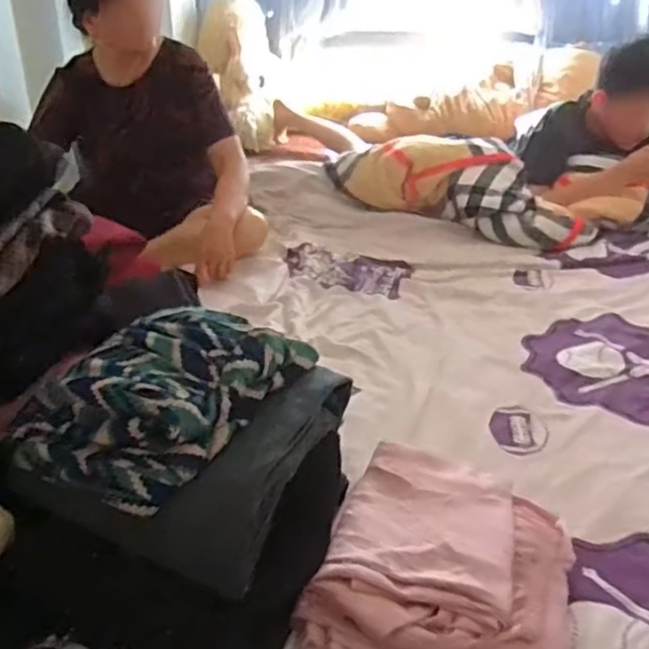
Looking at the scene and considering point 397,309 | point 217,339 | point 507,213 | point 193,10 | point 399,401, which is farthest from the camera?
point 193,10

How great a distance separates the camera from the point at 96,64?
4.732ft

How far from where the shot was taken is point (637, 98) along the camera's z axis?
5.113 ft

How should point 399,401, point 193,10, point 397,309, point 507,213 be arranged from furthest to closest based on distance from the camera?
point 193,10 → point 507,213 → point 397,309 → point 399,401

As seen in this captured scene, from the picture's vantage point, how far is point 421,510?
0.703 metres

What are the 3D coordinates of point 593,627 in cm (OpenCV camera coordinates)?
(26.0, 29.3, 65.7)

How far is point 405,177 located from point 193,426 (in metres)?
1.154

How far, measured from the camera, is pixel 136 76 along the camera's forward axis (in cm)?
151.0

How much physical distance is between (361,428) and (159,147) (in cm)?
102.3

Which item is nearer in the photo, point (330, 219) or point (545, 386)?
point (545, 386)

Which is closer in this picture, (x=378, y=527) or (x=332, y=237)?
(x=378, y=527)

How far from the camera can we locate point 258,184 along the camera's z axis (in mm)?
1681

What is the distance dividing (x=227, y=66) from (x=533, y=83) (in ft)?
3.413

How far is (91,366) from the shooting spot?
25.54 inches

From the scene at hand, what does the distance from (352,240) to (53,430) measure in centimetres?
109.4

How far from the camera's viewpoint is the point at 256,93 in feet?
7.964

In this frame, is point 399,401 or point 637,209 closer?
point 399,401

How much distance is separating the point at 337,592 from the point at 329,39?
2.444m

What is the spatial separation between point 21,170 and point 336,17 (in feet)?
7.318

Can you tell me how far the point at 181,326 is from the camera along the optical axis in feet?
2.294

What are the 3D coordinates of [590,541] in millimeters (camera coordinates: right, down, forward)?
(293, 239, 750)

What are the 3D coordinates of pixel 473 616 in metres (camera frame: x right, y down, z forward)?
(0.131, 0.257, 0.591)

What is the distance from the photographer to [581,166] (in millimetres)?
1604
